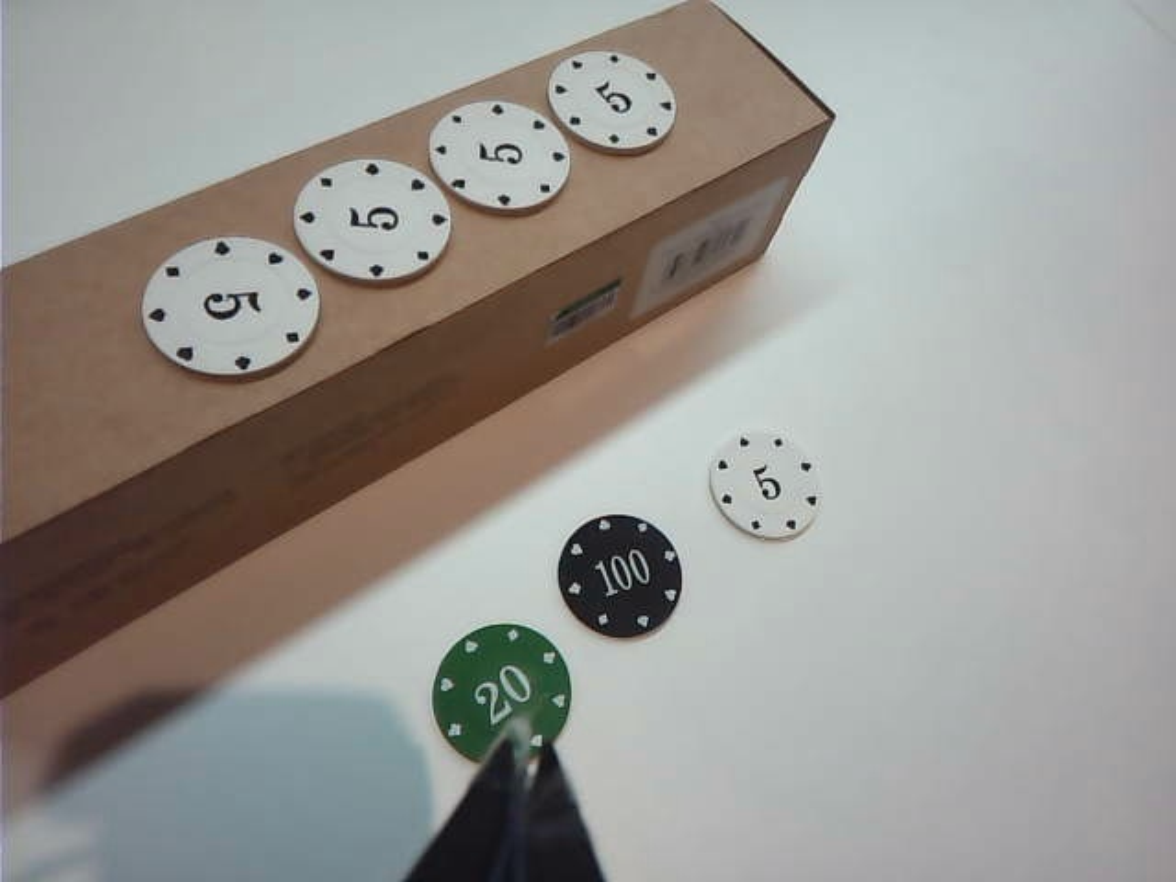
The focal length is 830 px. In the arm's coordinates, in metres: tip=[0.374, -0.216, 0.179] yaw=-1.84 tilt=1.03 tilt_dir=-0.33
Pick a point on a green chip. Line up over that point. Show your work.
Green chip: at (504, 671)
Spot straight below the gripper: (497, 860)
Error right in the picture ≈ -0.003 m
Error up in the picture ≈ 0.047 m
Picture right, in the arm's axes = (cos(yaw), sin(yaw)) = (cos(-1.84), sin(-1.84)) = (-0.266, -0.964)
Picture up, in the arm's axes = (-sin(yaw), cos(yaw)) = (0.964, -0.266)
Move = error right * picture right + error up * picture up = -0.003 * (-0.266, -0.964) + 0.047 * (0.964, -0.266) = (0.046, -0.010) m
New position = tip + move = (0.374, -0.216) + (0.046, -0.010) = (0.420, -0.226) m
Distance to move = sqrt(0.046^2 + (-0.010)^2) = 0.047 m
Lined up already (within 0.02 m)? 0.047 >= 0.02, so no
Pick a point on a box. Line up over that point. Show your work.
Box: at (149, 473)
Spot straight below the gripper: (497, 860)
Error right in the picture ≈ -0.082 m
Error up in the picture ≈ 0.067 m
Picture right, in the arm's axes = (cos(yaw), sin(yaw)) = (cos(-1.84), sin(-1.84)) = (-0.266, -0.964)
Picture up, in the arm's axes = (-sin(yaw), cos(yaw)) = (0.964, -0.266)
Move = error right * picture right + error up * picture up = -0.082 * (-0.266, -0.964) + 0.067 * (0.964, -0.266) = (0.086, 0.061) m
New position = tip + move = (0.374, -0.216) + (0.086, 0.061) = (0.460, -0.155) m
Distance to move = sqrt(0.086^2 + 0.061^2) = 0.105 m
Lined up already (within 0.02 m)? 0.105 >= 0.02, so no
